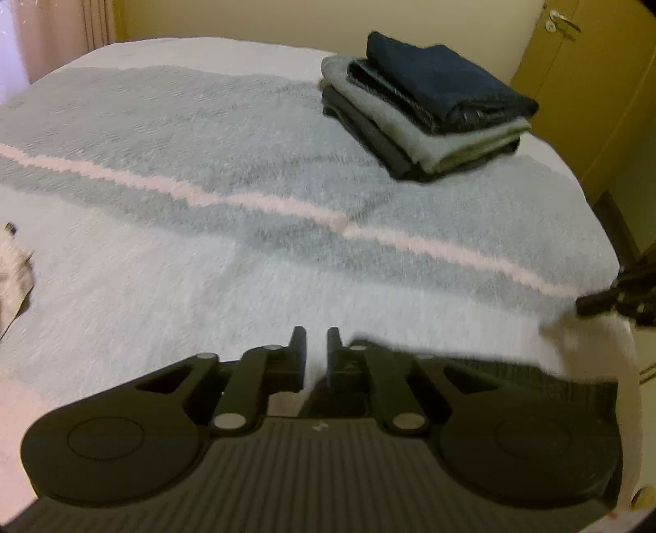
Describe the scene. A black gripper reaches over a bed covered with a soft grey, white and pink spread. A stack of folded fabric items sits toward the far side, and more cloth lies near the gripper and at the left edge. Behind the bed are a plain wall, a door and a pink curtain.
How far from the camera would you say the bed at 204,267 is in inches? Depth: 9.7 inches.
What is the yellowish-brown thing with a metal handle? It is a door.
please estimate depth for the spot at 383,91
Measure in inches. The spot at 383,91 sits about 14.9 inches away.
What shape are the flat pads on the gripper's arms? Rounded, roughly circular
